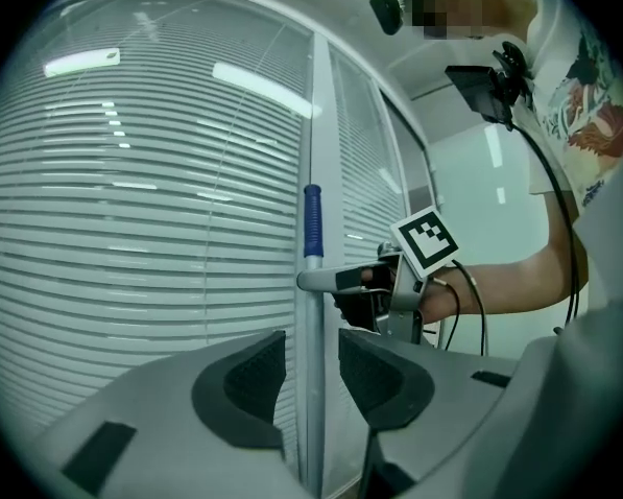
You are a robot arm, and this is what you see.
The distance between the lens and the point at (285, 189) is 273 millimeters.
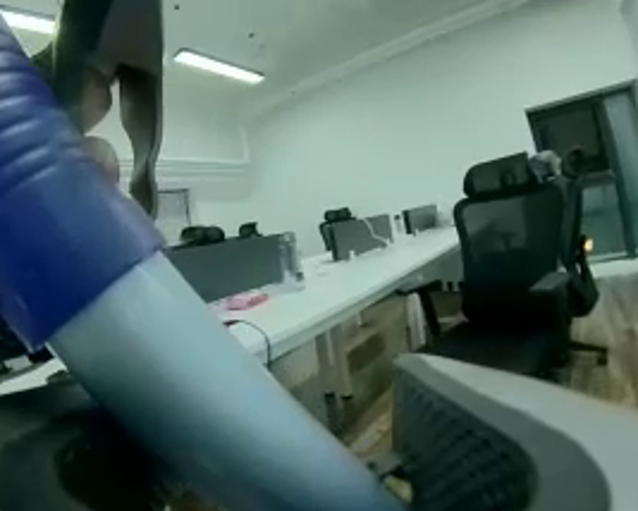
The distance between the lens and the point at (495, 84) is 3450 millimeters.
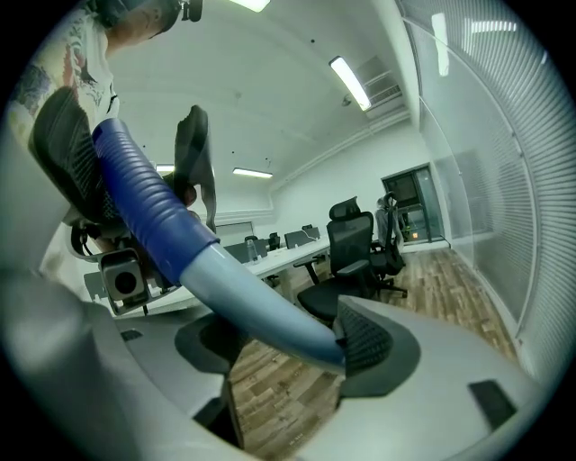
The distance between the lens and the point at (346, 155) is 3192 millimeters.
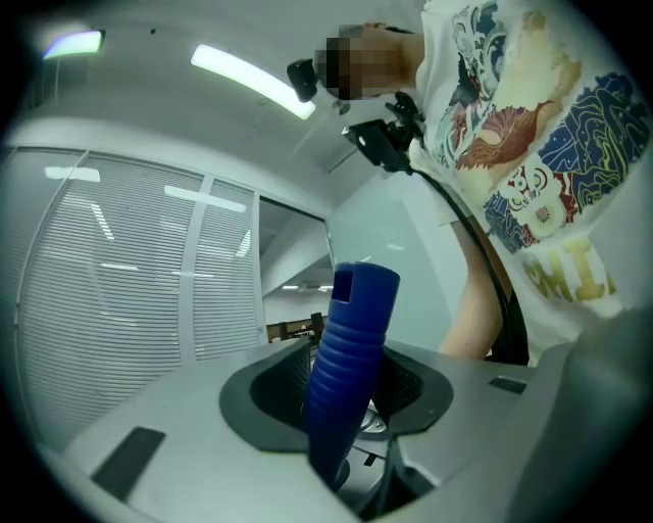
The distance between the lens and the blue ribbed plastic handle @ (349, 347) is 68 millimeters.
